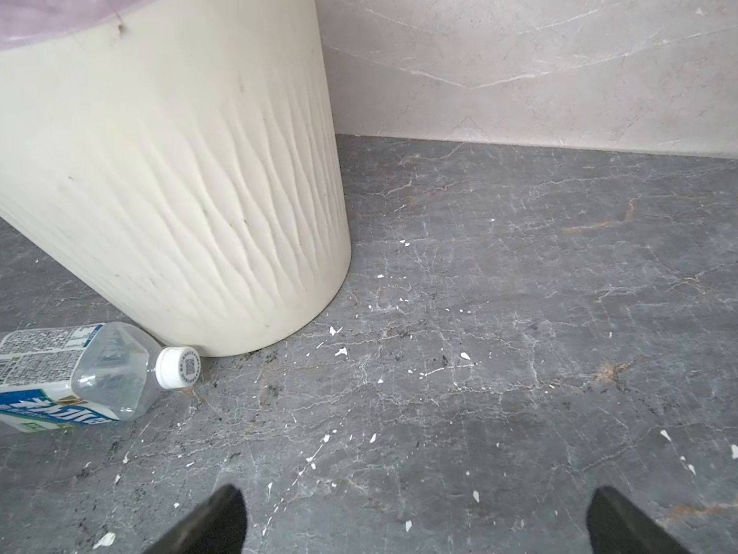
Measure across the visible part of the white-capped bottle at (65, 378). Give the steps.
Actual size ≈ 6.9 cm
Edges: (61, 328), (70, 425)
Size in pixels = √((70 − 61)² + (425 − 328)²) = 97 px
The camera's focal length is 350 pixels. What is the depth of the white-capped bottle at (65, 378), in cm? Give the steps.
Depth = focal length × actual size ÷ size in pixels = 350 × 6.9 ÷ 97 = 24.9 cm
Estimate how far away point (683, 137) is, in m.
0.50
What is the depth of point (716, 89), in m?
0.45
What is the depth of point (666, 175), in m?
0.46
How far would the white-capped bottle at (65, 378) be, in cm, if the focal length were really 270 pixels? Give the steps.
Depth = focal length × actual size ÷ size in pixels = 270 × 6.9 ÷ 97 = 19.2 cm
